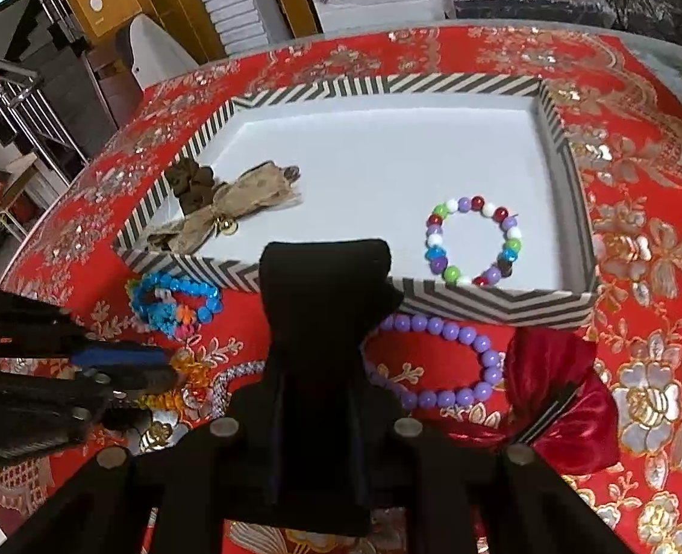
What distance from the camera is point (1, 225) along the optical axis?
7.098 ft

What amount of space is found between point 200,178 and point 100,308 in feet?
0.477

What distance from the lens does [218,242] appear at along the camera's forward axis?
0.274 m

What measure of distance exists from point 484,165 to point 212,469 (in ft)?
0.868

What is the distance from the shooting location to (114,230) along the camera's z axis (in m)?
0.340

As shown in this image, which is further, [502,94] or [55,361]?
[502,94]

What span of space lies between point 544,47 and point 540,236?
0.355m

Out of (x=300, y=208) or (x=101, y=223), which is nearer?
(x=300, y=208)

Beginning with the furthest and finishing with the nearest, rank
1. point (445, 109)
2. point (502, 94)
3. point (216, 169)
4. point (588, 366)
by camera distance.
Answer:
point (216, 169), point (445, 109), point (502, 94), point (588, 366)

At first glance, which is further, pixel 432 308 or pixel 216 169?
pixel 216 169

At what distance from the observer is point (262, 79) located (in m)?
0.485

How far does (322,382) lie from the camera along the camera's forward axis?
103 mm

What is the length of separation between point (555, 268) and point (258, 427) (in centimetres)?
18.7

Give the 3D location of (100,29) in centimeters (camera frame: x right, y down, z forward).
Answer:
(-88.4, -93.4, 93.0)

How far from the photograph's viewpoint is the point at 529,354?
16.0 cm

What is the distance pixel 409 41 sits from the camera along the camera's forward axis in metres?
0.449

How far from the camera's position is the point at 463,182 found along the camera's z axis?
0.824 feet

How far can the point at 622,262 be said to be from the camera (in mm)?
182

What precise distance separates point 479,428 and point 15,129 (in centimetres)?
313.1

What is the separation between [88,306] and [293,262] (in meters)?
0.261

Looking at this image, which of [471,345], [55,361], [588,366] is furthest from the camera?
[55,361]

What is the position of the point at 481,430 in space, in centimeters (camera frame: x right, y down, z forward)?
(6.3, 6.9, 14.6)

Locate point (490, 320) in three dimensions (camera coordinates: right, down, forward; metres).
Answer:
(0.078, 0.023, 0.181)
